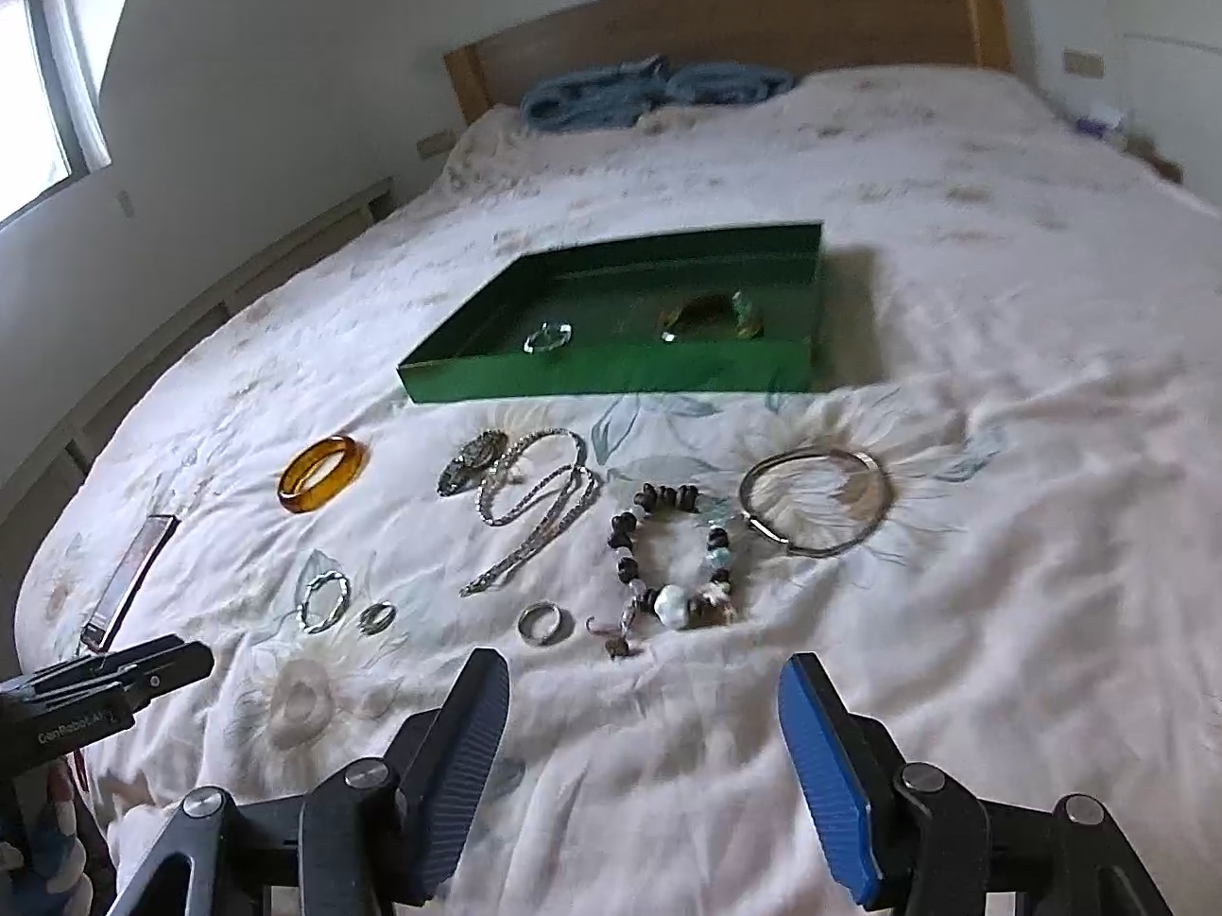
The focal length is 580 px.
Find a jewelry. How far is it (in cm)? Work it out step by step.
Position in the image: (794, 456)
Edges: (739, 502), (892, 502)
Size in pixels = 892 - 739 = 153 px
Real size ≈ 7.1 cm
Depth = focal length · real size / size in pixels = 580 · 7.1 / 153 = 26.9 cm
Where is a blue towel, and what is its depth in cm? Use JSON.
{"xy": [605, 97], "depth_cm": 130.7}
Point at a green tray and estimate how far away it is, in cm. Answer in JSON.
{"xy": [615, 289], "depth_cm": 49.0}
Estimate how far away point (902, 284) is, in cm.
38.0
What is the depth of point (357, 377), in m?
0.513
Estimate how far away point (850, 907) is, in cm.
13.9
